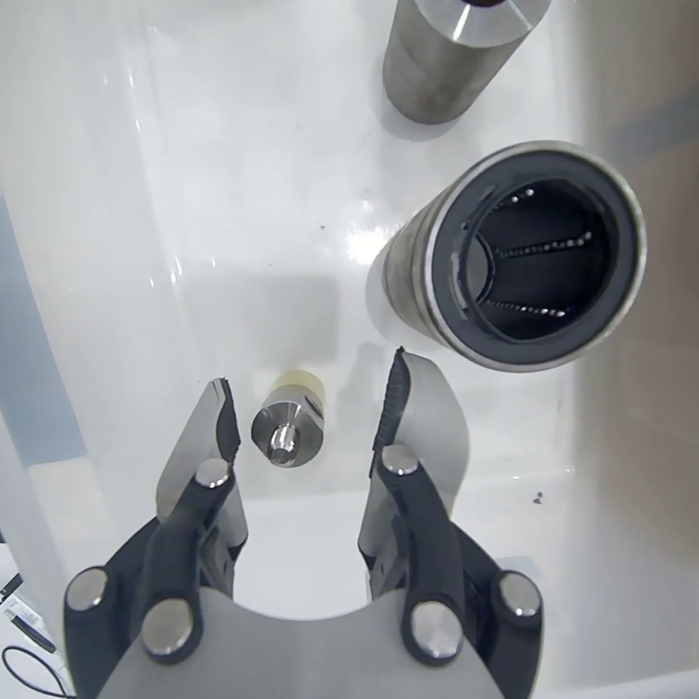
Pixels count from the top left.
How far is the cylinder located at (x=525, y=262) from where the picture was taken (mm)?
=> 112 mm
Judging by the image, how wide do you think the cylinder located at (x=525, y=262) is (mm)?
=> 52 mm
